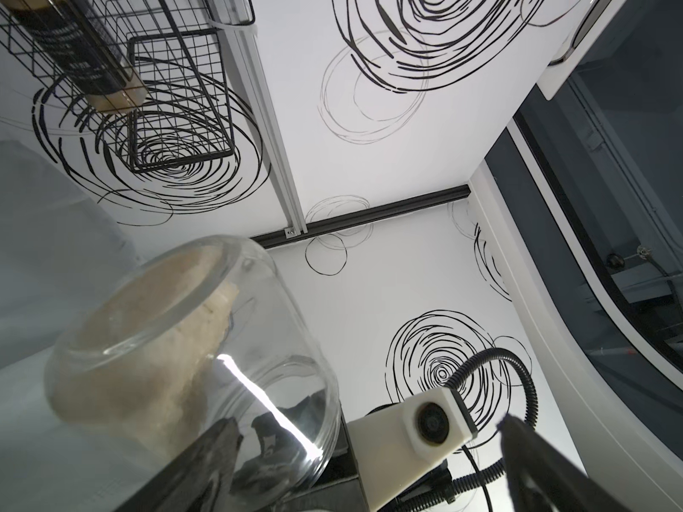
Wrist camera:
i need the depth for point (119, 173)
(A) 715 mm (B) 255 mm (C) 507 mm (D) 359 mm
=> C
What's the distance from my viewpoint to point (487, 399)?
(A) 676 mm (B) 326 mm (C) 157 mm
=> A
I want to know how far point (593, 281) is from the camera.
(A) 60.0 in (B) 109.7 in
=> A
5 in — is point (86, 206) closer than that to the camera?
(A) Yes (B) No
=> B
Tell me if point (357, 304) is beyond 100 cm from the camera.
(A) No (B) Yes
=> A
